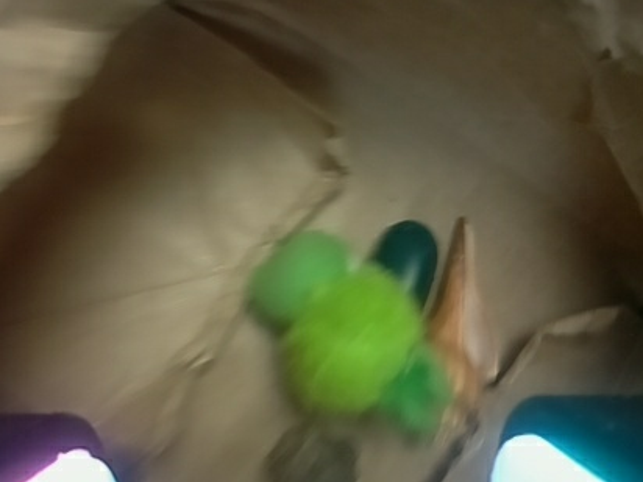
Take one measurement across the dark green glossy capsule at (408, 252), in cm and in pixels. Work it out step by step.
Actual span ≈ 2.4 cm
Edges: (386, 231), (435, 277)
Span in pixels = √((435 − 386)² + (277 − 231)²) = 67 px
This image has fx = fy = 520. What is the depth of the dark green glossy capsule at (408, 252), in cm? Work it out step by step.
Distance = focal length × actual span ÷ span in pixels = 520 × 2.4 ÷ 67 = 18.6 cm
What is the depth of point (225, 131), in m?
0.18
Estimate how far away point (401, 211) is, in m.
0.19
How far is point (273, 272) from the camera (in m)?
0.17
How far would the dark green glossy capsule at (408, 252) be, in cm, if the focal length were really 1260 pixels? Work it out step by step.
Distance = focal length × actual span ÷ span in pixels = 1260 × 2.4 ÷ 67 = 45.1 cm
